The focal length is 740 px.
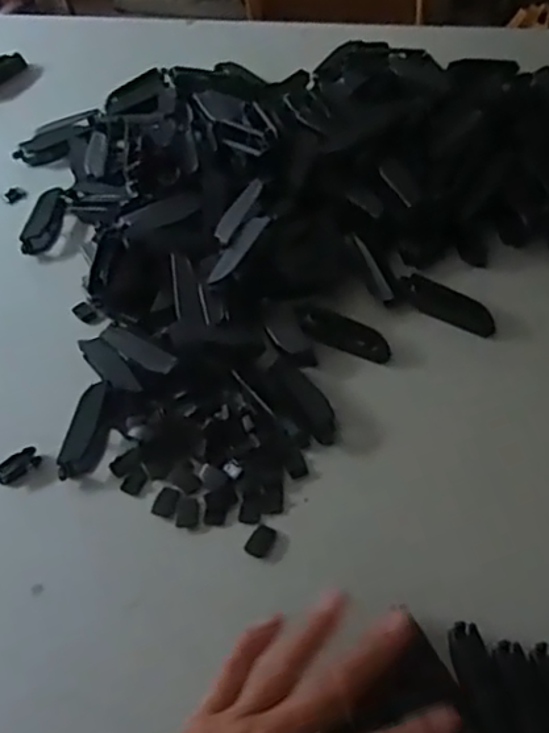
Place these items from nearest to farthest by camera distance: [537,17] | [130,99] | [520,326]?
1. [520,326]
2. [130,99]
3. [537,17]

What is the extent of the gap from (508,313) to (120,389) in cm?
28.4

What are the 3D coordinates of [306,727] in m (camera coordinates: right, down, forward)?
(0.014, 0.156, 0.319)

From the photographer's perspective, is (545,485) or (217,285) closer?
(545,485)

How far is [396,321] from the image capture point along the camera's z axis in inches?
21.21

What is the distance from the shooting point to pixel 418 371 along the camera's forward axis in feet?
1.691

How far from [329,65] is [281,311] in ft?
1.116

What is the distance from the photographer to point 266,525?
17.94 inches

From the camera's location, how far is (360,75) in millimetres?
697

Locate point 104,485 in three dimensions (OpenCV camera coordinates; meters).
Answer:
(-0.110, 0.078, 0.488)

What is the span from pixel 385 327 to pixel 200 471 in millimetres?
169

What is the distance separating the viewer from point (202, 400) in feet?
1.661

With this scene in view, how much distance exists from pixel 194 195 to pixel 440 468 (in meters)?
0.290

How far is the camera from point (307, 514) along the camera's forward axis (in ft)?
1.510

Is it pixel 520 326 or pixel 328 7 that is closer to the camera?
pixel 520 326

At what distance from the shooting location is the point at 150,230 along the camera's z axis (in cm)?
57.2

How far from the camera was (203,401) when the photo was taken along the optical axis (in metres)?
0.506

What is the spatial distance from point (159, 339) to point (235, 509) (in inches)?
5.36

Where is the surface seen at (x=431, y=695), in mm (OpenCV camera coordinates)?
(80, 168, 373)

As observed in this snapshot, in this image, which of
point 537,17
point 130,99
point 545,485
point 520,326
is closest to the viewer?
point 545,485

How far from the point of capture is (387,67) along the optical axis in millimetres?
678

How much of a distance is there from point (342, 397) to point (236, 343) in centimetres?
8.4

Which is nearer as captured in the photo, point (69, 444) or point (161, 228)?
point (69, 444)
